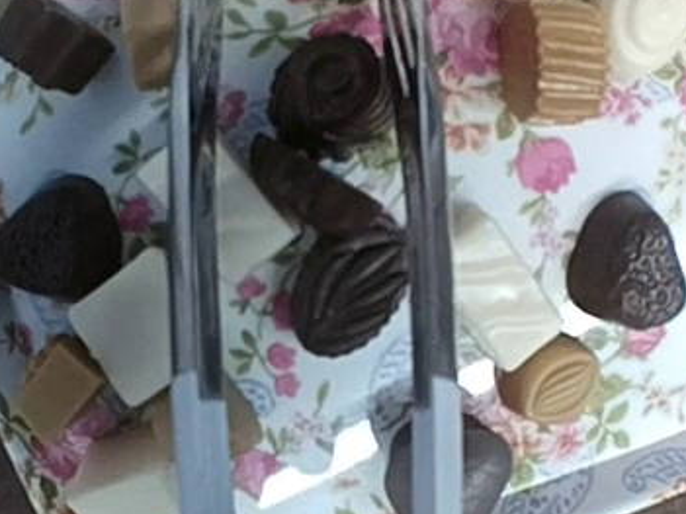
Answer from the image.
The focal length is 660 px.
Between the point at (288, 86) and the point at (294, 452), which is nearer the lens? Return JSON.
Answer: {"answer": "point at (288, 86)"}
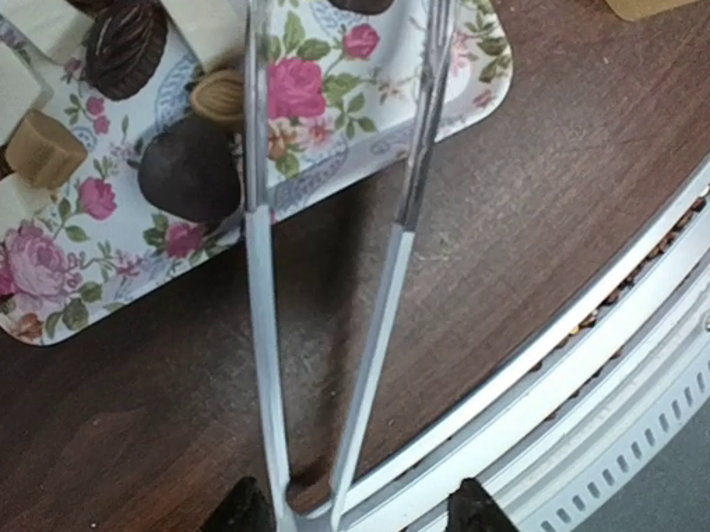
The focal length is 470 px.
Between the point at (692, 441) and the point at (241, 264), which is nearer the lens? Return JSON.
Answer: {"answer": "point at (241, 264)"}
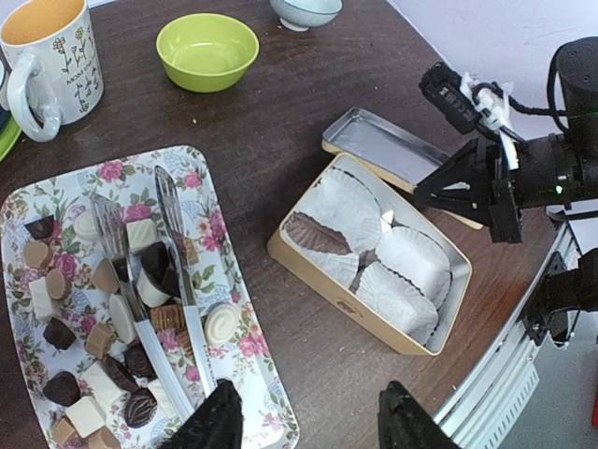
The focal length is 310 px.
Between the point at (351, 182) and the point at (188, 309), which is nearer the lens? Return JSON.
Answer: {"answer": "point at (188, 309)"}
